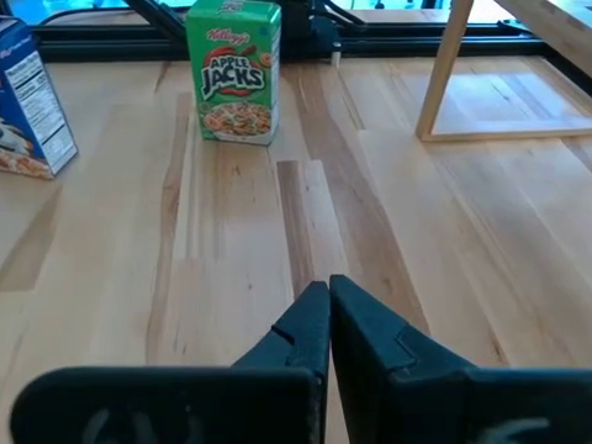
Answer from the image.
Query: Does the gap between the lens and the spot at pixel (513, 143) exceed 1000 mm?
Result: No
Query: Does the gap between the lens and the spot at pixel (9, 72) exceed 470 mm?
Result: No
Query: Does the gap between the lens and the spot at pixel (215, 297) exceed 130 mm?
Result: Yes
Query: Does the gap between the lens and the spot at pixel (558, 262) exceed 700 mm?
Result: No
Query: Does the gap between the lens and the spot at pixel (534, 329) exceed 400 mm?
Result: No
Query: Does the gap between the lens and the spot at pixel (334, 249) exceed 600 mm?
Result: No
